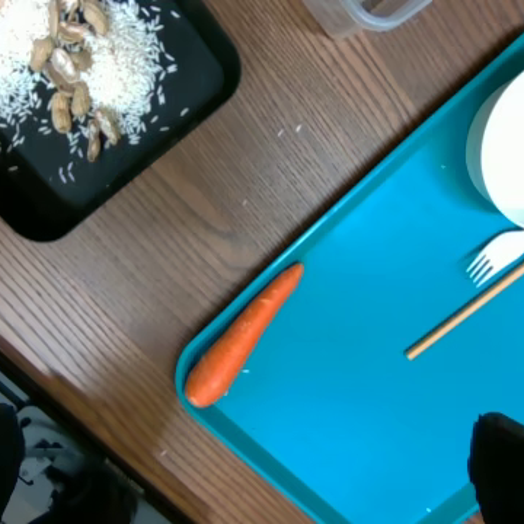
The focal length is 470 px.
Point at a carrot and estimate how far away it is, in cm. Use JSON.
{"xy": [211, 377], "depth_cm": 36.0}
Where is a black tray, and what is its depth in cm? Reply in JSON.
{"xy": [44, 204], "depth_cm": 34.3}
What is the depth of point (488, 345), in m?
0.397
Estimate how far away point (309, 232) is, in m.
0.349
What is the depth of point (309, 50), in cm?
32.9
